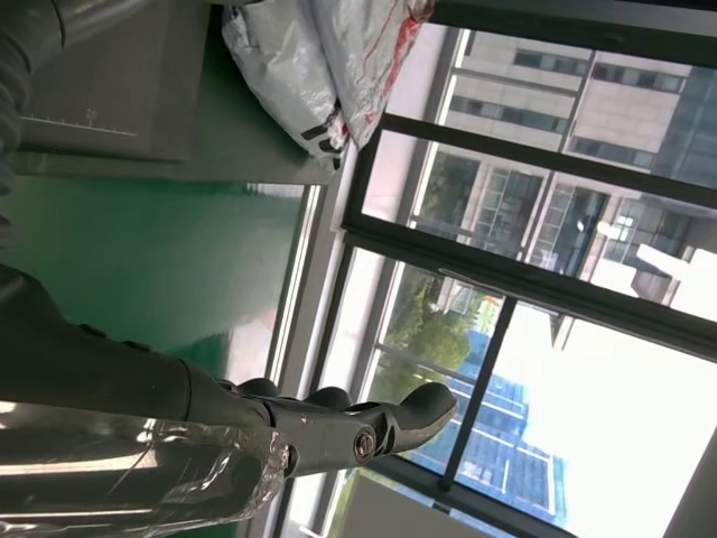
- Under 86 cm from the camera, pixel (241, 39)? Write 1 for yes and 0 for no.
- 1
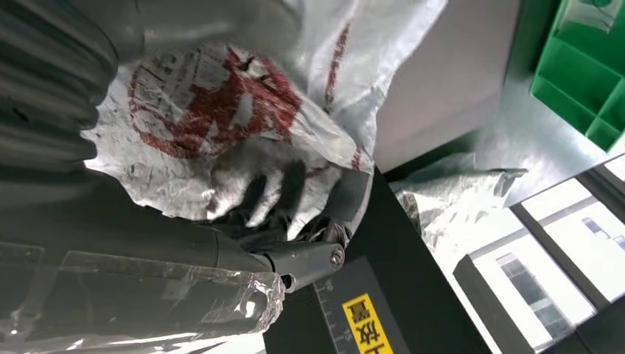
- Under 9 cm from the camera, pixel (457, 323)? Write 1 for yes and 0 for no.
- 0
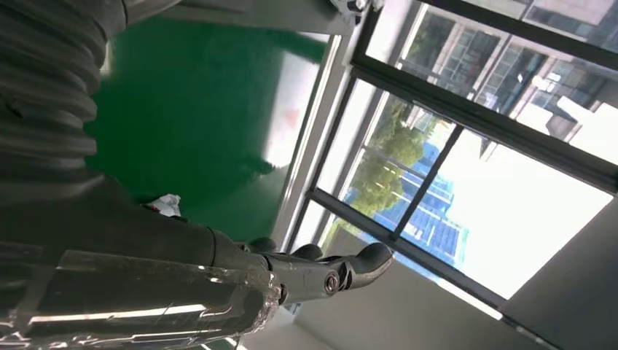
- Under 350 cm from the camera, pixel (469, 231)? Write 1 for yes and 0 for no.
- 1
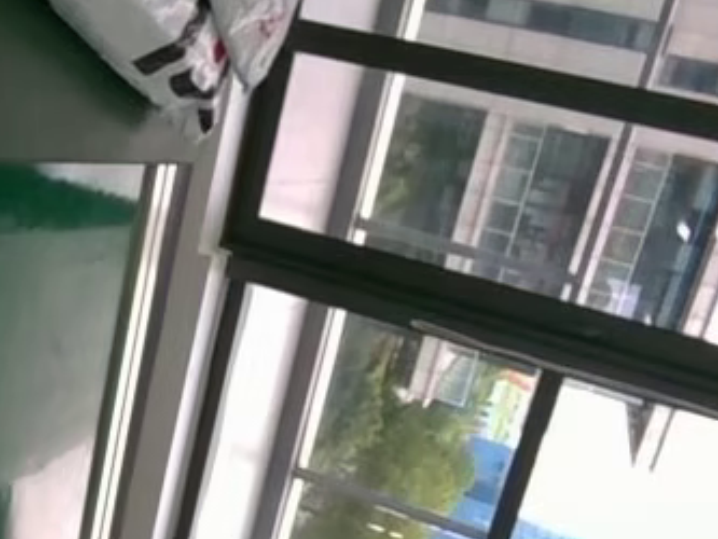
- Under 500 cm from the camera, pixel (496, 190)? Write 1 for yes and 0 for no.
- 1
